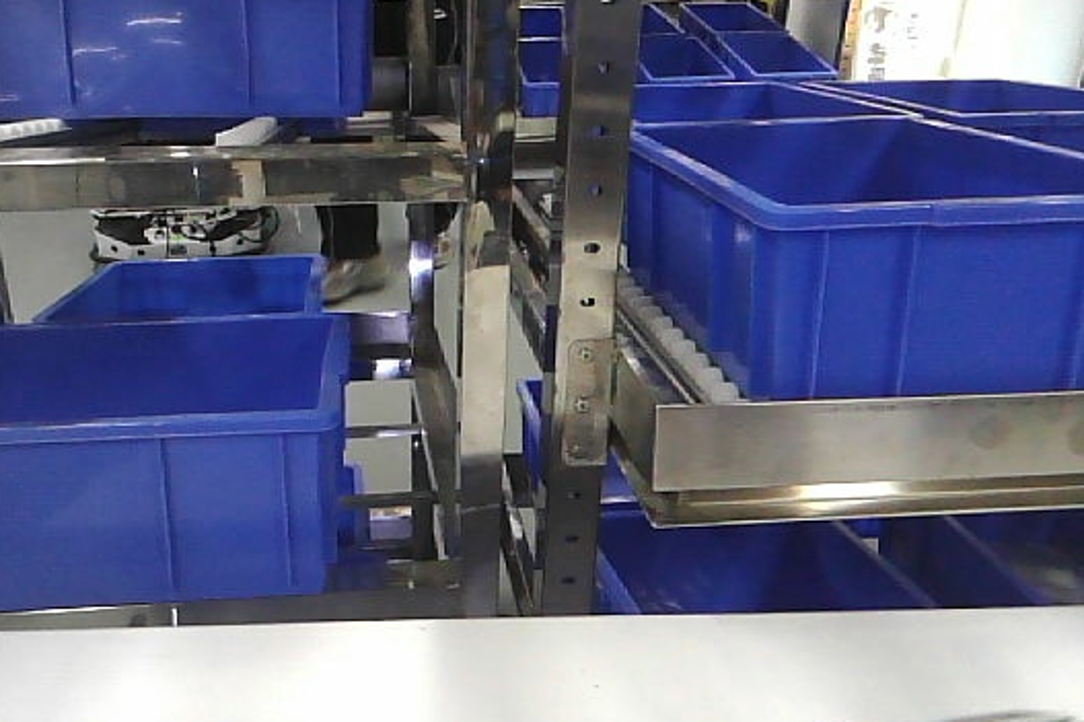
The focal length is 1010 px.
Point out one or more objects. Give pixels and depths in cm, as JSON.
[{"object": "right blue plastic bin", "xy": [846, 256], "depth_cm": 74.3}, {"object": "upper blue plastic bin", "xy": [29, 35], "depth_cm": 111.2}, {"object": "large blue plastic bin", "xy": [89, 461], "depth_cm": 84.7}]
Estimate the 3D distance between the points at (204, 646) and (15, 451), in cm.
23.4
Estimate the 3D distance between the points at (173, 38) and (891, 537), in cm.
123.1
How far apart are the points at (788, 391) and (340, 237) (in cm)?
210.1
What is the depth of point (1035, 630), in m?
0.782
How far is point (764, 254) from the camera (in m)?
0.756
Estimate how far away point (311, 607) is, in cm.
117.9
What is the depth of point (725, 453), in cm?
76.5
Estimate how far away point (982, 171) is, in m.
1.009
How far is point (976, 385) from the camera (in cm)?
77.4
